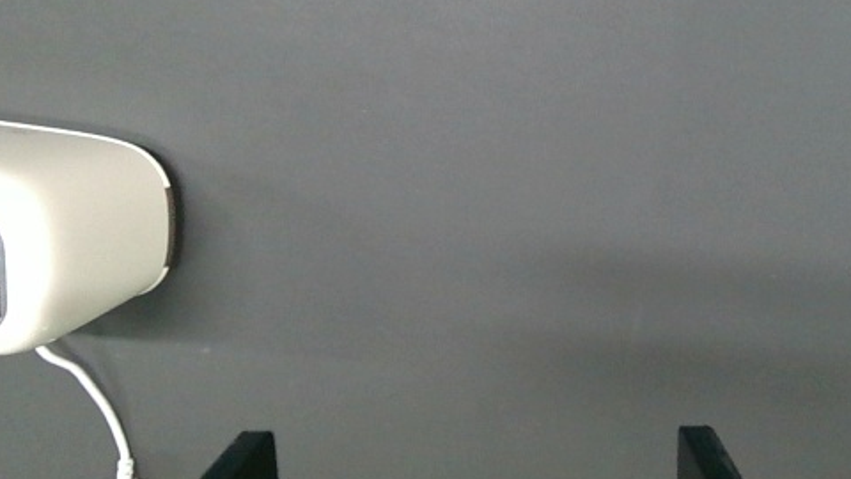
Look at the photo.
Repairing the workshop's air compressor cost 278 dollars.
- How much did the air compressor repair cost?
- The repair cost 278 dollars.
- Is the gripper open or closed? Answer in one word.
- Open
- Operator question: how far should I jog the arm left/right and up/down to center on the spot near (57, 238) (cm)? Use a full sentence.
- The in-plane displacement between the gripper axis and the spot near (57, 238) amounts to 29.4 centimetres left and 2.1 centimetres up.
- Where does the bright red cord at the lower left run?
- The cord is white, not red.
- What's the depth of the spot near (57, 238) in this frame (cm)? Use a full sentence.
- The distance between the lens and the spot near (57, 238) is 44.4 centimetres.
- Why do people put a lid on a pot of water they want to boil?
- A lid traps heat and steam, so the water boils sooner.
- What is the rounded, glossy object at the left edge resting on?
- It is resting on a plain grey surface.
